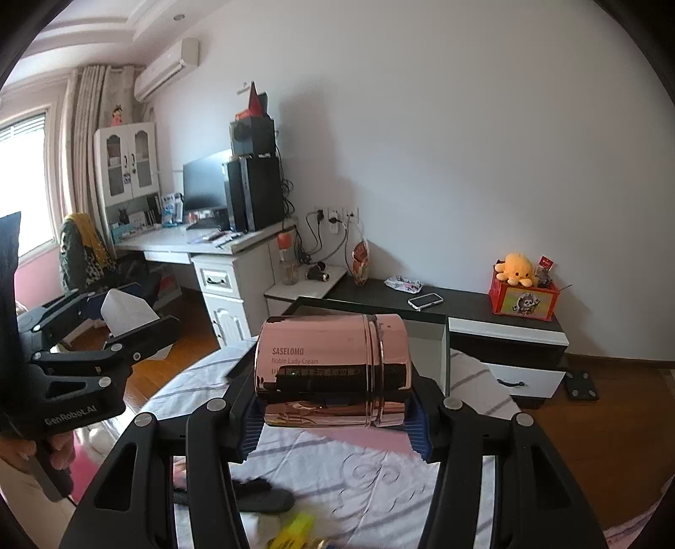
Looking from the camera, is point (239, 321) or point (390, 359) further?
point (239, 321)

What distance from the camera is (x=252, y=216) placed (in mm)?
1171

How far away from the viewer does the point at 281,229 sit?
1.335 m

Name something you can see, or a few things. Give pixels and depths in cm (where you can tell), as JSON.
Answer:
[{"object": "orange plush", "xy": [517, 266], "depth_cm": 91.1}, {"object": "rose-gold cream jar", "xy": [333, 370], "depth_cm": 8.4}, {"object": "low black cabinet", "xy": [485, 313], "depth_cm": 103.5}, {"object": "yellow highlighter", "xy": [295, 528]}, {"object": "white desk", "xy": [228, 262], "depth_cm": 105.4}, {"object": "striped bedspread", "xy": [380, 482], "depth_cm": 22.1}]

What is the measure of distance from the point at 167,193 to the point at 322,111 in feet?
5.146

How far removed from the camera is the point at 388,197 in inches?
47.55

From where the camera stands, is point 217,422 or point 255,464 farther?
point 255,464

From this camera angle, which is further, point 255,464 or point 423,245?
point 423,245

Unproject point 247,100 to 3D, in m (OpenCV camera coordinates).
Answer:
(-0.427, -0.947, 1.001)

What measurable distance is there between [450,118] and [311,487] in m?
1.354

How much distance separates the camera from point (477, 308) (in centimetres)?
107.5

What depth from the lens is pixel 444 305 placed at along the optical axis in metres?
1.117

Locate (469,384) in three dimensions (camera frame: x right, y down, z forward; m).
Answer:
(0.202, 0.141, 0.327)

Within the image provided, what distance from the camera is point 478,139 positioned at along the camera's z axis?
0.916 meters

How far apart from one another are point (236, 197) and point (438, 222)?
0.991 metres

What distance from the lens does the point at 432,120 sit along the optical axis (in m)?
0.966

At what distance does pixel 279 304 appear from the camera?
4.133 feet

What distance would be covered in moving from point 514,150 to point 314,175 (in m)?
1.045
